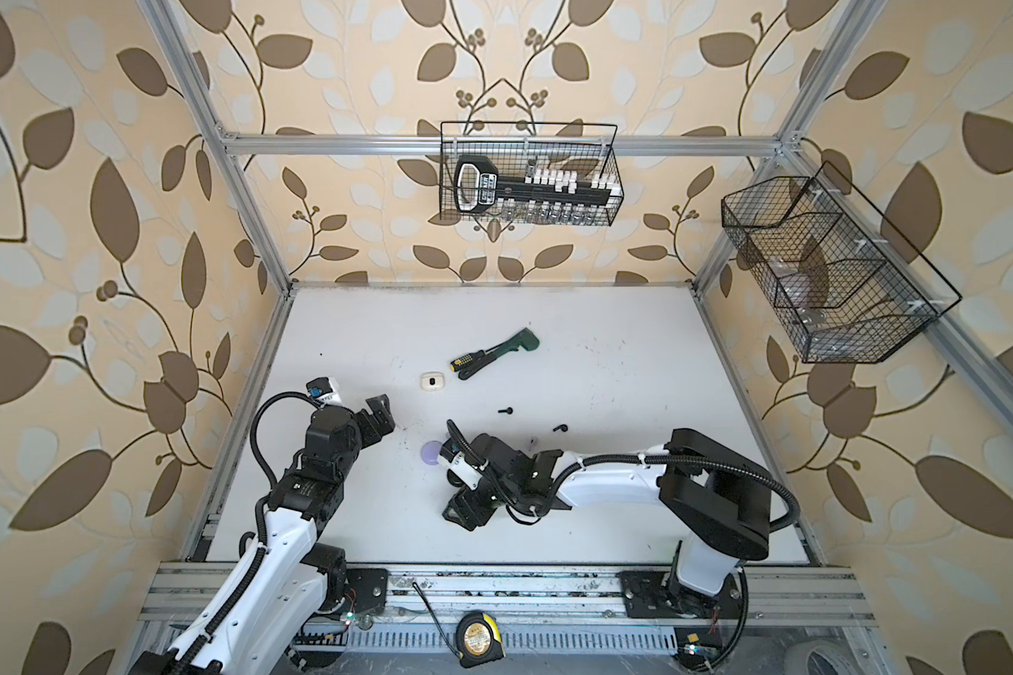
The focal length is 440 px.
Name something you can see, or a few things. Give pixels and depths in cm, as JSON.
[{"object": "black socket set holder", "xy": [478, 184], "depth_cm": 84.8}, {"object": "yellow black tape measure", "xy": [479, 639], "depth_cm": 68.2}, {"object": "green rivet gun tool", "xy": [465, 365], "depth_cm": 103.2}, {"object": "aluminium frame post", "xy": [845, 43], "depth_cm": 76.9}]
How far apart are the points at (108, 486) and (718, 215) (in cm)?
118.2
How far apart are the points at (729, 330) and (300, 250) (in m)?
1.17
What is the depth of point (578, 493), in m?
0.58
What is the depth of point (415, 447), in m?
0.93
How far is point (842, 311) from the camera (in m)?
0.76
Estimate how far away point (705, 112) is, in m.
0.90
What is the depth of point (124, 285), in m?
0.70
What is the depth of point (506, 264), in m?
1.20
